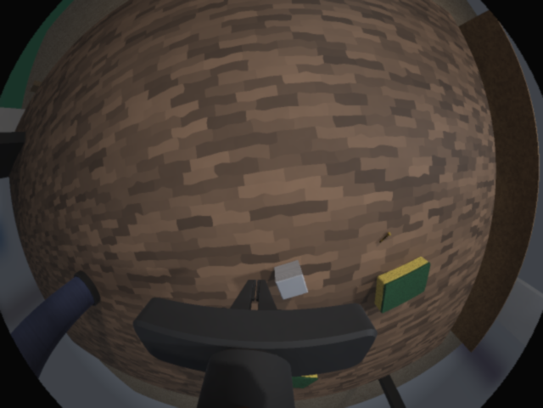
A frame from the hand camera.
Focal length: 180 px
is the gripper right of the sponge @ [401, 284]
no
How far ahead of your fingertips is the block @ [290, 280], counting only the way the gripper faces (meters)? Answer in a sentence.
Moving straight along its axis, the tool tip reaches the level of the block @ [290, 280] after 0.027 meters.
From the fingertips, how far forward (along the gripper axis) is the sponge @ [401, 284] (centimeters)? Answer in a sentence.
Looking down the gripper's axis, the fingertips are behind the sponge @ [401, 284] by 3.3 centimeters.
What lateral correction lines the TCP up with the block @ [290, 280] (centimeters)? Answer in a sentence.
For the fingers to line up with the block @ [290, 280], the hand should shift 3.5 centimeters right.
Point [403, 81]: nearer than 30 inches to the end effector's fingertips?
yes
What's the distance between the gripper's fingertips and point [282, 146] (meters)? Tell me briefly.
Straight-line range from the fingertips to point [282, 146]: 0.142 meters.
